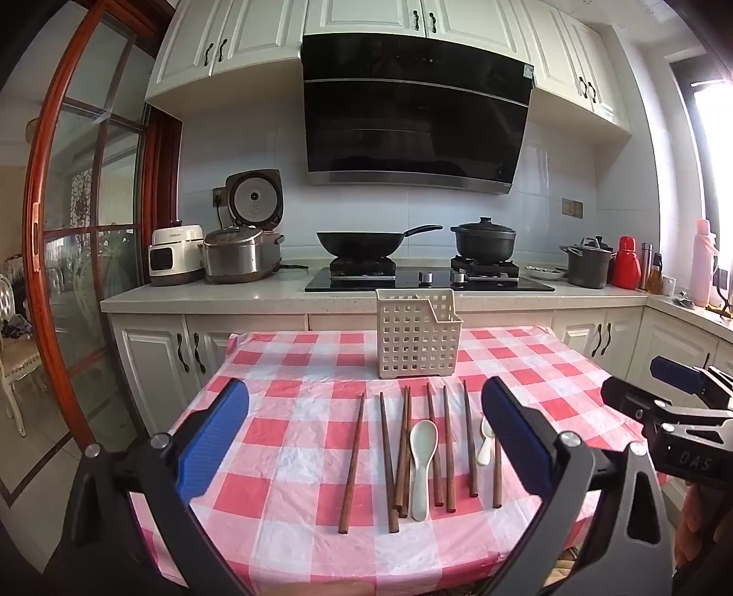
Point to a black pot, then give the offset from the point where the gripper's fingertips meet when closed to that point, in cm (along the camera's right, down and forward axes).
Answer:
(484, 239), offset (40.3, -24.7, 75.6)

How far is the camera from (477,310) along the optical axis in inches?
27.88

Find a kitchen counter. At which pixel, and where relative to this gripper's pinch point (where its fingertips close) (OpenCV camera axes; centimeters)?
(257, 294), offset (-29.8, -5.6, 61.1)

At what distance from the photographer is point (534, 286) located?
83.6cm

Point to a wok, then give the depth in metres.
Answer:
(362,243), 0.869 metres

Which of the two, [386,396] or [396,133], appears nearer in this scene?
[386,396]

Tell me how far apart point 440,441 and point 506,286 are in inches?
26.58

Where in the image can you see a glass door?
(87,239)

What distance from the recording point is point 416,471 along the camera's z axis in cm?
26.4

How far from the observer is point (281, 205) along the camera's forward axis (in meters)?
1.100

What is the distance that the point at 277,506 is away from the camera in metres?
0.223

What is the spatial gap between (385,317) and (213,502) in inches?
14.57

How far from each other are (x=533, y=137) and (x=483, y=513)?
162.7 centimetres

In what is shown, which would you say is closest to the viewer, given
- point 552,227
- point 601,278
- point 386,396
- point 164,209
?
point 386,396

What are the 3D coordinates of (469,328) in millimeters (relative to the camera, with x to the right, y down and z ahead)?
(283, 71, 732)

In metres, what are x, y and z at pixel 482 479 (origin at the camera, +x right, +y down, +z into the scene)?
(0.132, 0.200, 0.253)

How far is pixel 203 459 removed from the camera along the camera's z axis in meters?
0.068

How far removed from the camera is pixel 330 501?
0.779 ft

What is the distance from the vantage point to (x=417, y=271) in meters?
1.074

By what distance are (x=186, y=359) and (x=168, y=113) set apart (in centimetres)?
118.3

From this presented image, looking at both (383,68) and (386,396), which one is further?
(383,68)

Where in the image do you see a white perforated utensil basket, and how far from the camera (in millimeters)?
(417, 333), 469 millimeters

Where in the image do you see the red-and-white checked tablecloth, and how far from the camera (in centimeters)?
(284, 500), 23.3 centimeters
